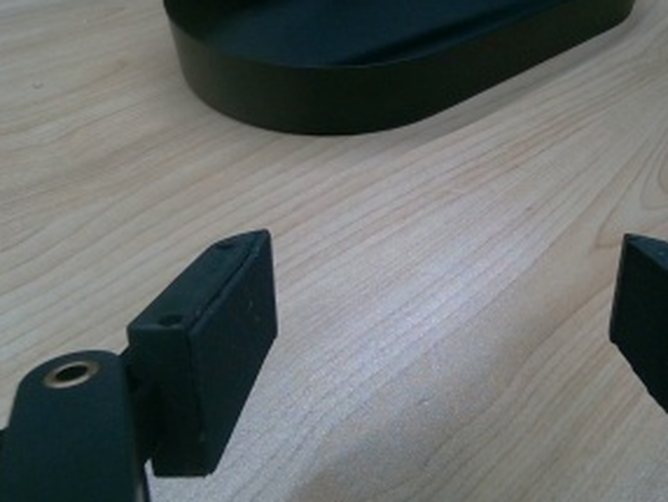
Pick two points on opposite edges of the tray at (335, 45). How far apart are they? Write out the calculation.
True span ≈ 19.5 cm
Edges: (176, 45), (573, 45)
Span in the image = 573 - 176 = 397 px
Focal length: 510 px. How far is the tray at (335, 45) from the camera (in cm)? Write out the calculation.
Distance from the camera = focal length · true span / span in the image = 510 · 19.5 / 397 = 25.1 cm
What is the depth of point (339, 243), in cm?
17.2
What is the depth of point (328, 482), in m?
0.121
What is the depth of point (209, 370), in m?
0.070
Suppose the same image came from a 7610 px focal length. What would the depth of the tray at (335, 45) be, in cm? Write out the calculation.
Distance from the camera = focal length · true span / span in the image = 7610 · 19.5 / 397 = 373.8 cm
